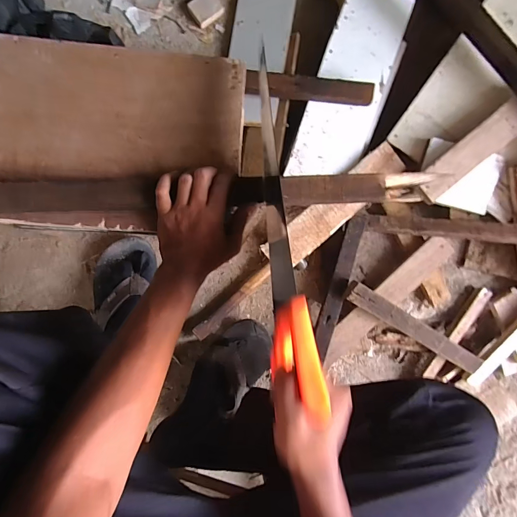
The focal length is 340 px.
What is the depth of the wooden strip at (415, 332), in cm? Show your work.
Endpoints: (351, 290), (477, 368)
Actual size ~ 28.0 cm
Size in pixels = sqrt((477 - 351)**2 + (368 - 290)**2) = 148 px
Depth = focal length * actual size / size in pixels = 340 * 28.0 / 148 = 64.3 cm
